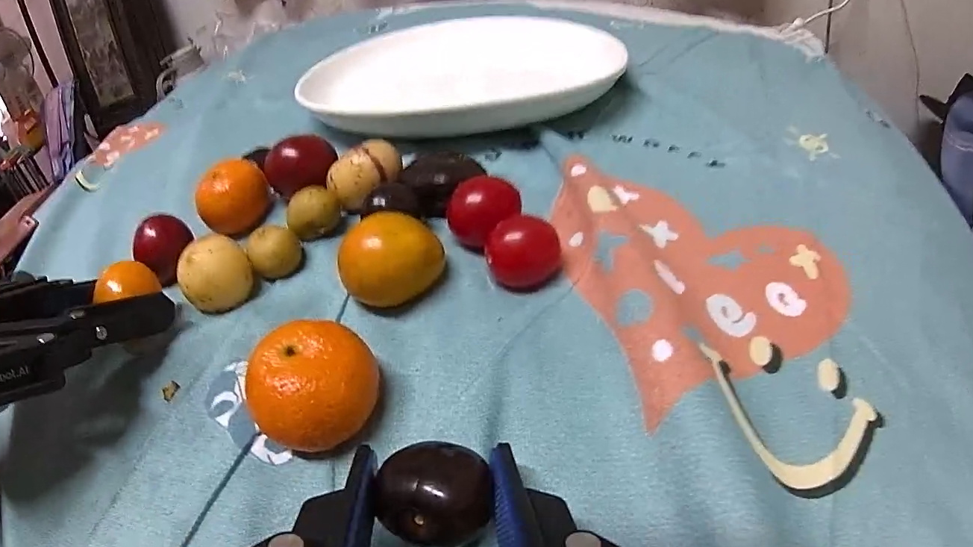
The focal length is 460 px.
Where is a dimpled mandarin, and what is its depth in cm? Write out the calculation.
Location: (313, 385)
Edges: (313, 319), (313, 454)
Apparent size = 454 - 319 = 135 px
True size ≈ 4.2 cm
Depth = focal length * true size / apparent size = 460 * 4.2 / 135 = 14.3 cm
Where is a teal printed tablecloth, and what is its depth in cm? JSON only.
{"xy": [666, 490], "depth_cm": 11.3}
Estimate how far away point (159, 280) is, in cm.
22.1
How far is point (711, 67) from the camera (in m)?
0.30
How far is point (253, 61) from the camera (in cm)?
51.4
